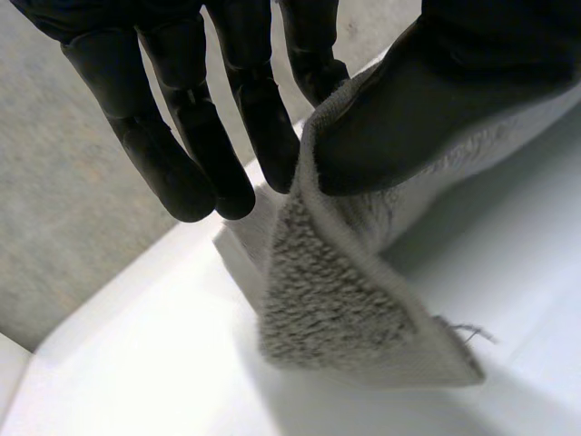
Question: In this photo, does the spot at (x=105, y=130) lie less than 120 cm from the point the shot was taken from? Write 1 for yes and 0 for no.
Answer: 1

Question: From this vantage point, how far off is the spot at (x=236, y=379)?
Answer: 23.6 cm.

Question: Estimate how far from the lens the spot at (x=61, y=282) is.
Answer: 55.4 cm.

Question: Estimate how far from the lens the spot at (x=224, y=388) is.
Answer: 23.6 cm.

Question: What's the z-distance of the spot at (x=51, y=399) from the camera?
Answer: 38.0 cm.

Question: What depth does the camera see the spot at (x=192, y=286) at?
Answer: 38.1 cm.

